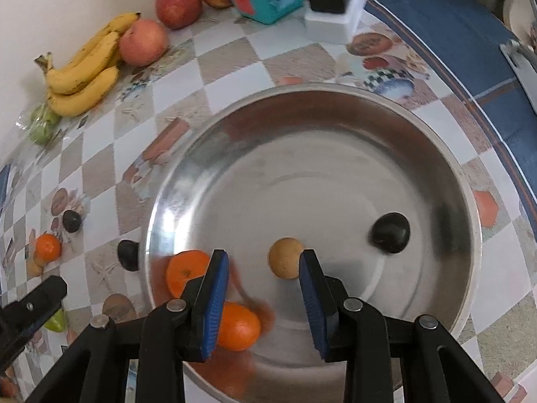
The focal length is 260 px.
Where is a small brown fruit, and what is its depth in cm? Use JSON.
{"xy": [285, 257], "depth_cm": 15.8}
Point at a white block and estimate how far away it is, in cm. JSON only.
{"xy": [332, 26], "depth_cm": 21.5}
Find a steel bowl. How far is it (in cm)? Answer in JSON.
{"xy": [467, 238], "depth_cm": 11.7}
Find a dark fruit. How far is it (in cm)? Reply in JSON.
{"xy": [390, 232], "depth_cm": 14.5}
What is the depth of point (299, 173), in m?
0.197
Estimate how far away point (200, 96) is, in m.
0.256
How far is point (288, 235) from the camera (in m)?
0.184
